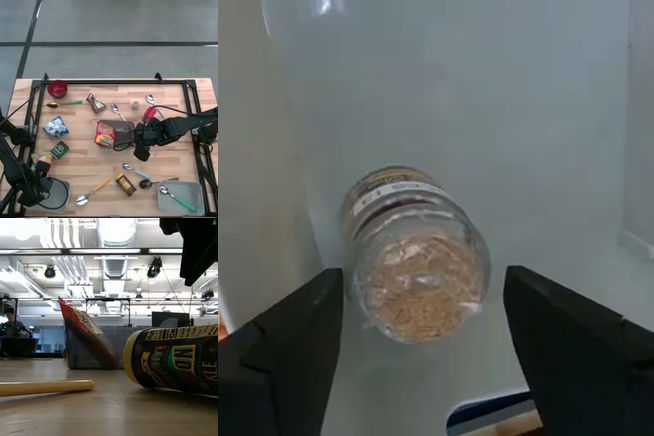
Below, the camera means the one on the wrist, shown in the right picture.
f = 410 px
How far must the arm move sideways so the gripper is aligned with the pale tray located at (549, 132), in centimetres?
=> right: 4.9 centimetres
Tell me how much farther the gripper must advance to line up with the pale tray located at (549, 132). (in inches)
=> 2.1 inches
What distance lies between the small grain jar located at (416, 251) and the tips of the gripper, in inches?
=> 0.8 inches
